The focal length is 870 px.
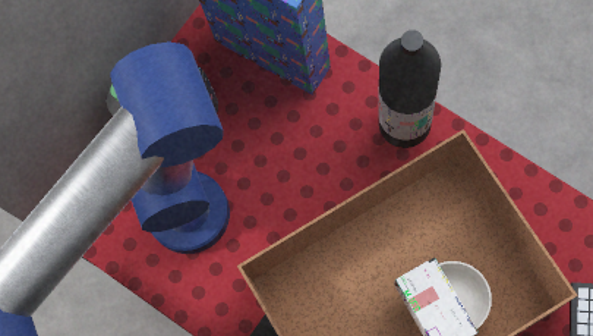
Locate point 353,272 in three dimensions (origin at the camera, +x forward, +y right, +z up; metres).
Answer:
(1.393, 0.092, -0.167)

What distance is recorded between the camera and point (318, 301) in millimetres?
1384

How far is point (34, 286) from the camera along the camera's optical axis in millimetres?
1029

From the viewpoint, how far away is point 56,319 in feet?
6.739

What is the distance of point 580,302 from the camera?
1332mm

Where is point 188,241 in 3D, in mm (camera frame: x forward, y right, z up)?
(1400, -173, -117)

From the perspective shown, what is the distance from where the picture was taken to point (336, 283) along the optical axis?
4.560 feet

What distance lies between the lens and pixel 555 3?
218.1cm

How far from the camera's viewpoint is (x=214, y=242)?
4.659 feet

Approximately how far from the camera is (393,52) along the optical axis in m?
1.213

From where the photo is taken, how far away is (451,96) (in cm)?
213.3

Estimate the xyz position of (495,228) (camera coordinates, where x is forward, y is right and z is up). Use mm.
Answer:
(1394, 322, -96)
